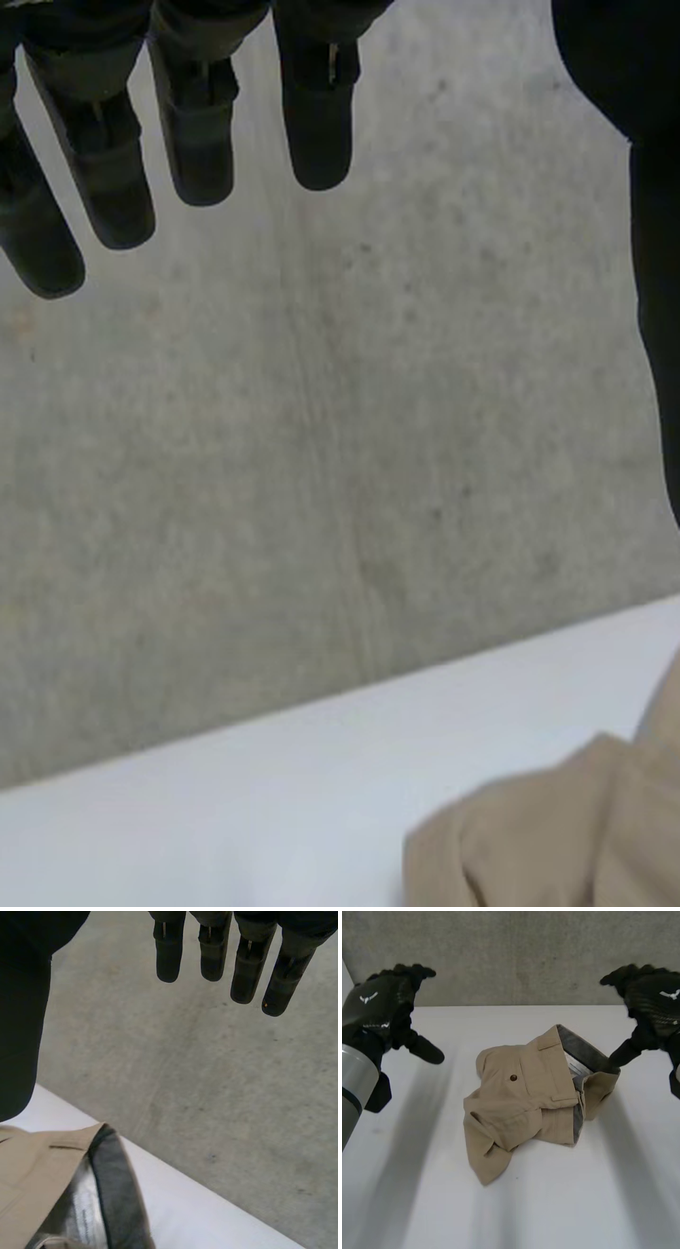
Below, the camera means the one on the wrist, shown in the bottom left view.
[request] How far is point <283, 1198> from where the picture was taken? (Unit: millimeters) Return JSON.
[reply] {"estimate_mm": 634}
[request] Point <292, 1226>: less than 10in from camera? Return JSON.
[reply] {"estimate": false}
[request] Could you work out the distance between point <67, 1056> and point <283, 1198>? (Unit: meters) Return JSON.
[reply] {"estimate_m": 0.681}
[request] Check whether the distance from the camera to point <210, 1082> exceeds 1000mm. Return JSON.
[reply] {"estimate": false}
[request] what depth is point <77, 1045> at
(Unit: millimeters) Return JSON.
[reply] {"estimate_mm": 807}
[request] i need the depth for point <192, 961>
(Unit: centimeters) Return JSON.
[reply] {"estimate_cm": 70.2}
